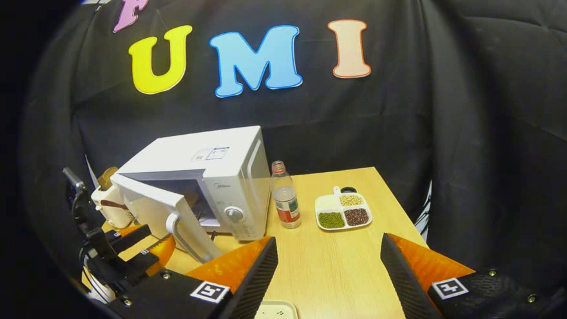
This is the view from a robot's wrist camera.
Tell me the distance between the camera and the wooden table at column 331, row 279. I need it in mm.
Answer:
roughly 387 mm
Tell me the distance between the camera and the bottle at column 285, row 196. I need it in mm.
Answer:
roughly 517 mm
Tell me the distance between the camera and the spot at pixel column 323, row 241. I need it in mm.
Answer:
roughly 504 mm
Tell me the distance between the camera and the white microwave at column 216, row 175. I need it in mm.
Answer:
roughly 413 mm
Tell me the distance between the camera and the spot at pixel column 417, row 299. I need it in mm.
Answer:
roughly 56 mm
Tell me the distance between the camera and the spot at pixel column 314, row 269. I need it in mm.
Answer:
roughly 424 mm
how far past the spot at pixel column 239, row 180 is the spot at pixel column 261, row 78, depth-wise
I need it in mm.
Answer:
roughly 345 mm
